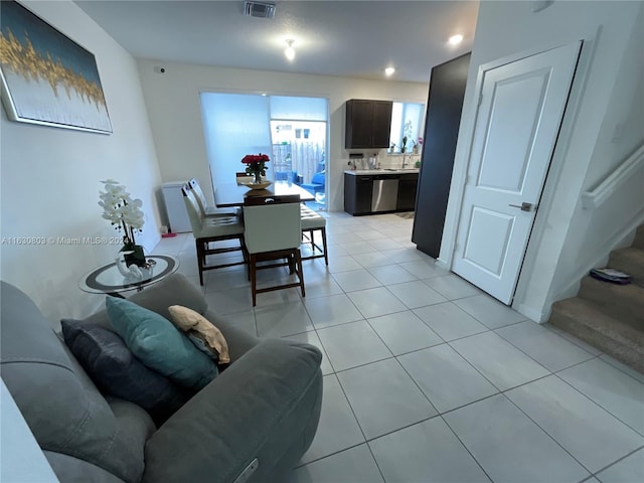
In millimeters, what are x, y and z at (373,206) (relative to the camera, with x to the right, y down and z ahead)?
(1028, -689, 5242)

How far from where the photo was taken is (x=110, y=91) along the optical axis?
2891 mm

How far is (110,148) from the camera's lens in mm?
2727

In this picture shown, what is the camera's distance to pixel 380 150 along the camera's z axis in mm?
5516

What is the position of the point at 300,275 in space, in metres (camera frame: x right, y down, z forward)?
(-0.20, 0.31, 2.46)

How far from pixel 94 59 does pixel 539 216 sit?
4.19 meters

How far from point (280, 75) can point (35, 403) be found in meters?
4.99

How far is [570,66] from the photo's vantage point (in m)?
1.68

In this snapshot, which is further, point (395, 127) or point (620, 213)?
point (395, 127)

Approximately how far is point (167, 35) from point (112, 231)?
7.47 feet

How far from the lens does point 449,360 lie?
1.75 meters

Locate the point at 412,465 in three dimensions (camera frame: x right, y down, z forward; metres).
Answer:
(0.40, 1.00, 1.18)

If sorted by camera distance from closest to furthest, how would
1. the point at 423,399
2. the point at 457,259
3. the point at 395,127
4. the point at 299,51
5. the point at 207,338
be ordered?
the point at 207,338, the point at 423,399, the point at 457,259, the point at 299,51, the point at 395,127

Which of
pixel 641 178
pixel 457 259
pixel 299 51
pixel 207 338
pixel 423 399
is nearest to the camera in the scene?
pixel 207 338

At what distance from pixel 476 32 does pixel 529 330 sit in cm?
250

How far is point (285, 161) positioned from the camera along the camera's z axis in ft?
24.2

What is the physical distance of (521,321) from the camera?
2.12 meters

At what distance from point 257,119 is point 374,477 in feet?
16.1

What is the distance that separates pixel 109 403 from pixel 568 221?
2.63m

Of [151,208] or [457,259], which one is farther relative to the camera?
[151,208]

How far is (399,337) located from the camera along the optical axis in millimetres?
1961

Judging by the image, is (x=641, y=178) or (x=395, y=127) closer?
(x=641, y=178)

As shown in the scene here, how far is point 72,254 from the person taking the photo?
196 centimetres
